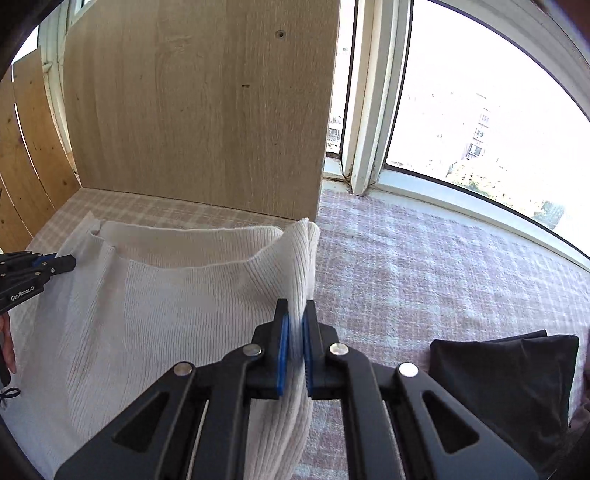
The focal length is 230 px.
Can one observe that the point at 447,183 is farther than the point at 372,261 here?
Yes

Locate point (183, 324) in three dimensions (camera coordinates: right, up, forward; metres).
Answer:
(-0.086, -0.061, 0.151)

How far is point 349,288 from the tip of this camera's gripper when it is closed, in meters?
0.084

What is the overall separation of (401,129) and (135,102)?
38.0cm

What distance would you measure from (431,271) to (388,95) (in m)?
0.211

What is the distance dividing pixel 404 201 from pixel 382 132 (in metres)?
0.100

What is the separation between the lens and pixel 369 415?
45 mm

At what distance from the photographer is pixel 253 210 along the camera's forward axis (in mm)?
268

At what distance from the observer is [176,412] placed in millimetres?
44

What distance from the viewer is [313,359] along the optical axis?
0.243 feet

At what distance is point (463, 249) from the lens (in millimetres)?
233

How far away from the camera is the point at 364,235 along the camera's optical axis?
0.242m

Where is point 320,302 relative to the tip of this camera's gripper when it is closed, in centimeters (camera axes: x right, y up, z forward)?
(2.0, -1.3, 6.0)

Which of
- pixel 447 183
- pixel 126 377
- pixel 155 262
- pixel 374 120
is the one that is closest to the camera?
pixel 126 377

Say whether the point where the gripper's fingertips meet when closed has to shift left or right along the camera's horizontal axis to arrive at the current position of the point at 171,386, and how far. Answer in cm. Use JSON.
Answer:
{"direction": "left", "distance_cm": 4.1}

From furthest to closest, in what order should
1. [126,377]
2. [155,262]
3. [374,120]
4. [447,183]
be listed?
1. [447,183]
2. [374,120]
3. [155,262]
4. [126,377]

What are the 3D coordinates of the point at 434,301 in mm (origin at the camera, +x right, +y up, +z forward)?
(136, -56, 185)

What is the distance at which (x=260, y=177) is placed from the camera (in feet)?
0.786

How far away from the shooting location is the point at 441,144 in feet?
0.883

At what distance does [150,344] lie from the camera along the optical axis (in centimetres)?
13.5

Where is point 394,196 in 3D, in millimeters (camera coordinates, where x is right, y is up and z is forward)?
(139, 68, 293)

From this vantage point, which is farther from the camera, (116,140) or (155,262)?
(116,140)

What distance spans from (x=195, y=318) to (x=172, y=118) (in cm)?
22.8

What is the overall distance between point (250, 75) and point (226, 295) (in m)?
0.203

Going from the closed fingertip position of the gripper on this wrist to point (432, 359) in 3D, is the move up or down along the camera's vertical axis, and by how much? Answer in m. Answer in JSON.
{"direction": "down", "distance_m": 0.059}

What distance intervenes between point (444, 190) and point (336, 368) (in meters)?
0.339

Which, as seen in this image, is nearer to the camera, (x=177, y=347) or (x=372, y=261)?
(x=177, y=347)
